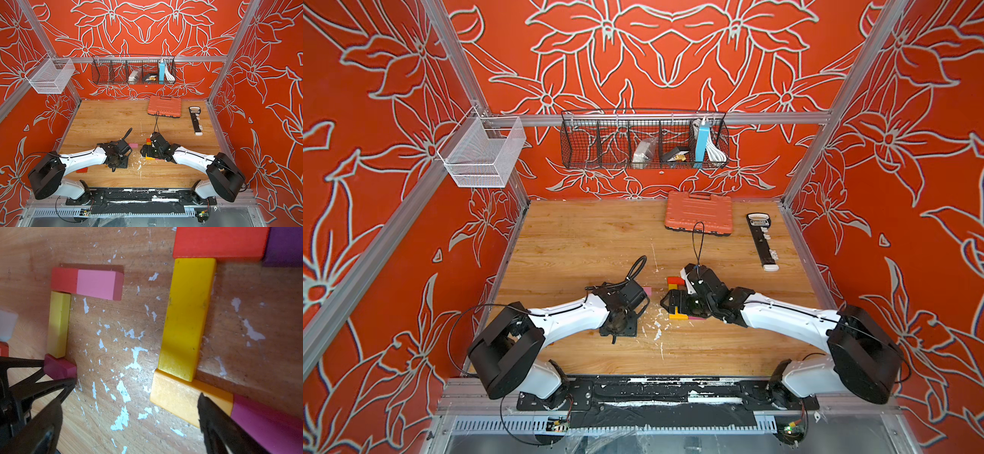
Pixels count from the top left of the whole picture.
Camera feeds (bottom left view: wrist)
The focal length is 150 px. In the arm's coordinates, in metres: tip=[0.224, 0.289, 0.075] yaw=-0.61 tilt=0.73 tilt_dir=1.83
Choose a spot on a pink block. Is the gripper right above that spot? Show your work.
Pink block: at (98, 284)
Going straight down, the gripper lands at: (161, 380)
Gap right in the image: about -0.075 m
Gap up in the image: about 0.084 m
Image right, in the arm's axes = (cos(yaw), sin(yaw)) = (cos(-0.61), sin(-0.61)) = (0.820, -0.573)
Image up, in the arm's axes = (-sin(yaw), cos(yaw)) = (0.573, 0.820)
Move = gap right * image right + gap up * image up = -0.075 * (0.820, -0.573) + 0.084 * (0.573, 0.820) = (-0.013, 0.112) m
New position = tip + move = (0.224, 0.289) + (-0.013, 0.112) = (0.211, 0.401) m
Distance to move = sqrt((-0.013)^2 + 0.112^2) = 0.113 m
Lined up (within 0.02 m)? 0.113 >= 0.02, so no
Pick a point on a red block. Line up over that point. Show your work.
Red block: at (63, 279)
Going straight down, the gripper lands at: (161, 380)
Gap right in the image: about -0.139 m
Gap up in the image: about 0.098 m
Image right, in the arm's axes = (cos(yaw), sin(yaw)) = (cos(-0.61), sin(-0.61)) = (0.820, -0.573)
Image up, in the arm's axes = (-sin(yaw), cos(yaw)) = (0.573, 0.820)
Move = gap right * image right + gap up * image up = -0.139 * (0.820, -0.573) + 0.098 * (0.573, 0.820) = (-0.058, 0.160) m
New position = tip + move = (0.224, 0.289) + (-0.058, 0.160) = (0.166, 0.449) m
Distance to move = sqrt((-0.058)^2 + 0.160^2) = 0.170 m
Already lined up (within 0.02 m)? 0.170 >= 0.02, so no
